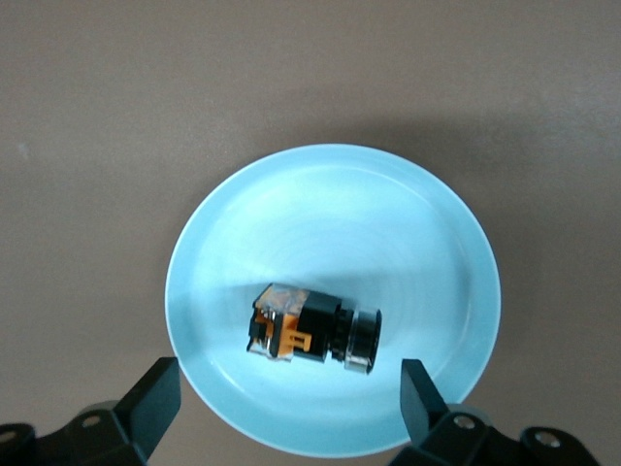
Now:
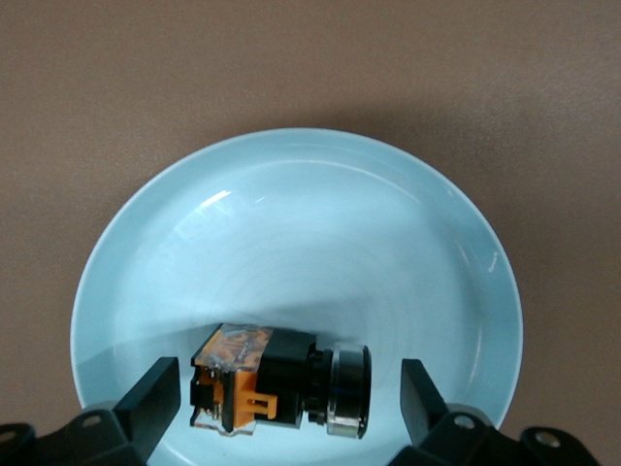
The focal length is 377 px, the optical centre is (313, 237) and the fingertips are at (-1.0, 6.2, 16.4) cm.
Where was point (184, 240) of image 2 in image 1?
[250, 218]
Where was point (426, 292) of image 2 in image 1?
[429, 274]
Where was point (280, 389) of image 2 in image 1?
[314, 331]
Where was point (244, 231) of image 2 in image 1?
[294, 215]
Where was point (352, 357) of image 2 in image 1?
[368, 316]
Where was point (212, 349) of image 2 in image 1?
[266, 298]
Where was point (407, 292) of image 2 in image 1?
[414, 273]
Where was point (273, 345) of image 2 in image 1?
[310, 301]
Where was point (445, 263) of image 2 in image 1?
[447, 254]
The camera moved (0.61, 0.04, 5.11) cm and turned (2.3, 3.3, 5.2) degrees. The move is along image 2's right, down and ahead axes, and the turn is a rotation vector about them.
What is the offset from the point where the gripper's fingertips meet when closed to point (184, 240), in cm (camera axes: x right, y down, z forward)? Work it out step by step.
Match in image 1: (250, 218)
Lens distortion: small
Corrected for the turn = (250, 218) rotated by (-2.3, -3.3, -5.2) degrees = (227, 240)
Parallax in x = 227 − 184 = 43 px
Pixels from centre = 227 − 313 = -86 px
Depth = (focal length × move right − pixels from centre × move ahead) / parallax = (377 × 0.61 − (-86) × 5.11) / 43 = (229.97 − (-439.46)) / 43 = 669.43 / 43 = 15.6 cm
Right of the camera = (x − centre x) × depth / focal length = (184 − 313) × 15.6 / 377 = -5.3 cm
Down from the camera = (y − centre y) × depth / focal length = (240 − 237) × 15.6 / 377 = 0.1 cm
From the fingertips = (right, down, depth) − fingertips = (-5.3, 0.1, 15.6) − (-1.0, 6.2, 16.4) = (-4.3, -6.1, -0.8) cm
Between the fingers? no
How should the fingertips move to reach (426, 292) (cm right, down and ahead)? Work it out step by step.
Match in image 1: (429, 274)
Lens distortion: small
Corrected for the turn = (429, 274) rotated by (-2.3, -3.3, -5.2) degrees = (410, 279)
Parallax in x = 410 − 426 = -16 px
Pixels from centre = 410 − 313 = 97 px
Depth = (focal length × move right − pixels from centre × move ahead) / parallax = (377 × 0.61 − 97 × 5.11) / (-16) = (229.97 − 495.67) / (-16) = -265.7 / (-16) = 16.6 cm
Right of the camera = (x − centre x) × depth / focal length = (426 − 313) × 16.6 / 377 = 5.0 cm
Down from the camera = (y − centre y) × depth / focal length = (292 − 237) × 16.6 / 377 = 2.4 cm
From the fingertips = (right, down, depth) − fingertips = (5.0, 2.4, 16.6) − (-1.0, 6.2, 16.4) = (6.0, -3.8, 0.2) cm
Between the fingers? no
